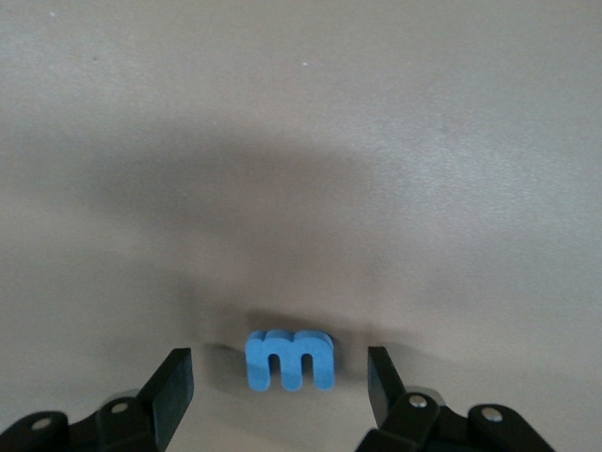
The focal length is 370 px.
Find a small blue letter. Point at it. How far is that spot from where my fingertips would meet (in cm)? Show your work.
Where the fingertips would meet: pixel (279, 360), depth ≈ 16.4 cm
Small blue letter: pixel (285, 344), depth ≈ 15.0 cm
Ahead = object depth − fingertip depth = 15.0 − 16.4 = -1.4 cm
Right of the fingertips ≈ 0.4 cm
Down from the fingertips ≈ -1.2 cm
Total distance = √(ahead² + right² + down²) = √((-1.4)² + 0.4² + (-1.2)²) = 1.9 cm
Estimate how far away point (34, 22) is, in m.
0.142
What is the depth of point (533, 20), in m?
0.134
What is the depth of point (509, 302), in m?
0.151
